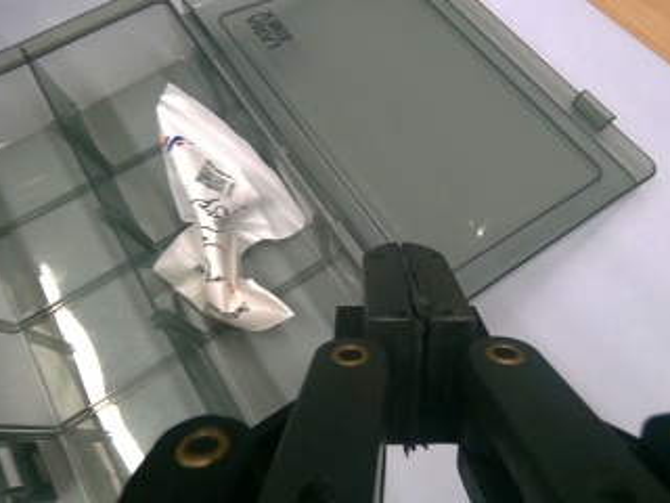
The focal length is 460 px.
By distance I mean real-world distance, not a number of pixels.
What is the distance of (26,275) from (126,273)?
4.5 cm

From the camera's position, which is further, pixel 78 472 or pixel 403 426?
pixel 78 472

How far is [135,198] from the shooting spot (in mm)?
215

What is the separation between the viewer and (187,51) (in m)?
0.241

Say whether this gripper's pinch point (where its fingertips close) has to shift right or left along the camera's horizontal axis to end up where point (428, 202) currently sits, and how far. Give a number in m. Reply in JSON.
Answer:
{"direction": "right", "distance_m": 0.027}

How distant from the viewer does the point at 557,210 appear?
0.199 m

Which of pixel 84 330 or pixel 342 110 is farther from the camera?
pixel 342 110

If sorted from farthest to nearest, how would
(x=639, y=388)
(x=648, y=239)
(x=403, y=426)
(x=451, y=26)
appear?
1. (x=451, y=26)
2. (x=648, y=239)
3. (x=639, y=388)
4. (x=403, y=426)

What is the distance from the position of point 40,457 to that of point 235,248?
0.342 feet

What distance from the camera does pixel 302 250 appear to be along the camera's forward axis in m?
0.198

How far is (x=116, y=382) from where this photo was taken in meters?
0.184

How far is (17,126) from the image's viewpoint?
0.229 m

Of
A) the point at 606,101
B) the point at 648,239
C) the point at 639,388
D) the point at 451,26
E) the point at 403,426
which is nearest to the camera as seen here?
the point at 403,426

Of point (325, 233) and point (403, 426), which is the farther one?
point (325, 233)

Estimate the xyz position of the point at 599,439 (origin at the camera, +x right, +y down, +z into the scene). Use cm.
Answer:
(3.1, 2.2, 5.2)

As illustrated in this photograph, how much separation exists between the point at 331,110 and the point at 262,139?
5.5 centimetres

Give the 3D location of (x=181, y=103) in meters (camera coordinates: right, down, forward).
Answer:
(-0.061, -0.059, 0.186)

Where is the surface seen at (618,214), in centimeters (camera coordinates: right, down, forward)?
(12.7, -1.7, 19.7)

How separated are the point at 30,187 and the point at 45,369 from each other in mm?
89

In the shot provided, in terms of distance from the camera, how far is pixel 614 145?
0.687 feet

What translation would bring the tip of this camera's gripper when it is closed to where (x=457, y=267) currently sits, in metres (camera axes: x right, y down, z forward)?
(0.037, 0.000, 0.081)

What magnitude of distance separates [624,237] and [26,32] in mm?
329

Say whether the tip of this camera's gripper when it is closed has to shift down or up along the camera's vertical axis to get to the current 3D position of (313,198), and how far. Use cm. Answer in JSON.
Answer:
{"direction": "up", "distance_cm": 3.0}

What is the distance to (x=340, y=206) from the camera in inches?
8.03

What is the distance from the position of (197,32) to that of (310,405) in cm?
18.4

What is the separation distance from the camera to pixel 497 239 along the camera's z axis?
0.196 m

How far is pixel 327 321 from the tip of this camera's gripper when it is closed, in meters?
0.079
